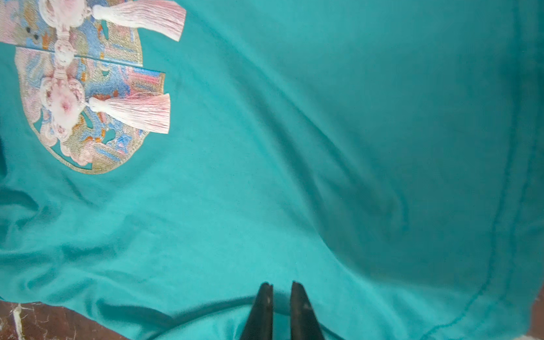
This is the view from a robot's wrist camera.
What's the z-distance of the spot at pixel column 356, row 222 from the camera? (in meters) 0.123 m.
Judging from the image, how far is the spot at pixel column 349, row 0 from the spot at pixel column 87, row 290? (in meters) 0.273 m.
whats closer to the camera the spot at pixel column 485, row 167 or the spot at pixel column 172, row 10 The spot at pixel column 485, row 167.
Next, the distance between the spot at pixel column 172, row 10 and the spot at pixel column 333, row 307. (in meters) 0.197 m.
